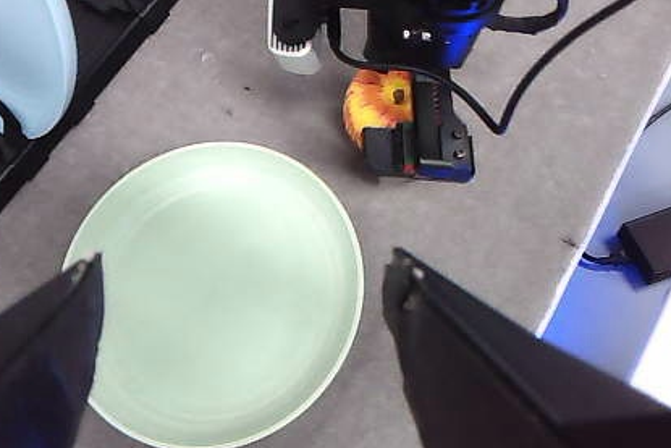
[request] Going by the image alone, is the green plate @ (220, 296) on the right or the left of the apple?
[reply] Left
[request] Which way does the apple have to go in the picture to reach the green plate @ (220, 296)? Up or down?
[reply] Down
